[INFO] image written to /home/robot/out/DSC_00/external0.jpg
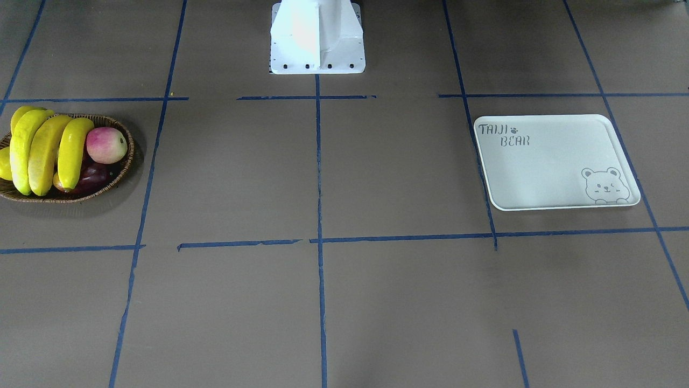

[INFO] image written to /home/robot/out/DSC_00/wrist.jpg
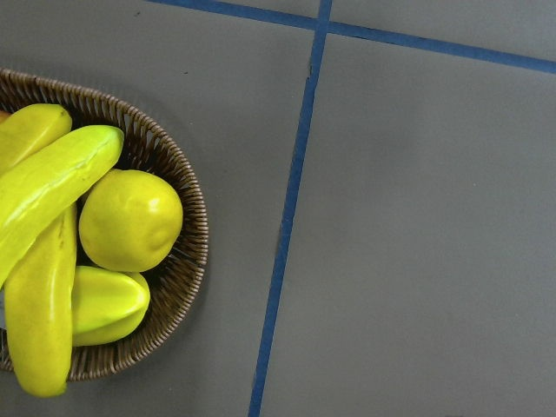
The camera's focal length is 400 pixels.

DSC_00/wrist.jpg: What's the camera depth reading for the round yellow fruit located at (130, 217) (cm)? The round yellow fruit located at (130, 217) sits about 27.9 centimetres away.
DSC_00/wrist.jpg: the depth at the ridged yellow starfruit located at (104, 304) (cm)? The depth is 29.6 centimetres.
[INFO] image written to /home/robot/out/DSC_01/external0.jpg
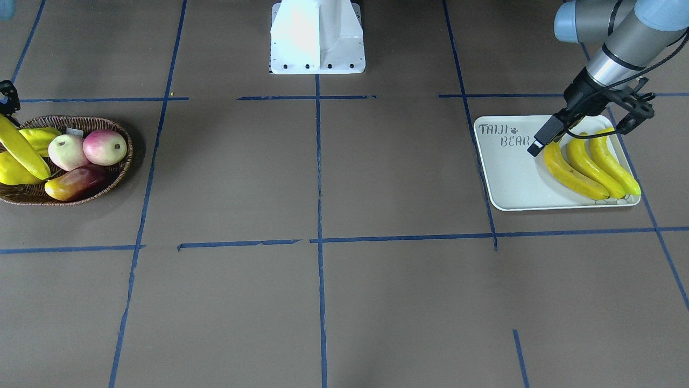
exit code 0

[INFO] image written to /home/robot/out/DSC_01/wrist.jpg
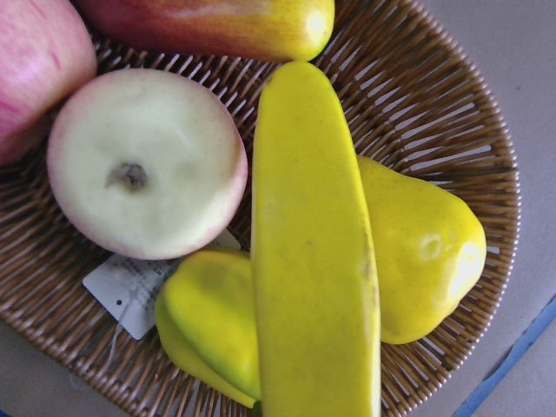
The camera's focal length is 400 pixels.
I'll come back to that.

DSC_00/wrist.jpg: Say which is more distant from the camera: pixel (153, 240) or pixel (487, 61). Pixel (487, 61) sits farther back.
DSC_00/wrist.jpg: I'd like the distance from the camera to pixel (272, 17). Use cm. I'd say 34.7 centimetres.
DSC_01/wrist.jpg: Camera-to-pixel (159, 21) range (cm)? Depth: 16.1 centimetres.
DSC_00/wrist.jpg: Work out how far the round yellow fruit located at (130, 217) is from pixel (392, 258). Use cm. 22.2 centimetres or so.
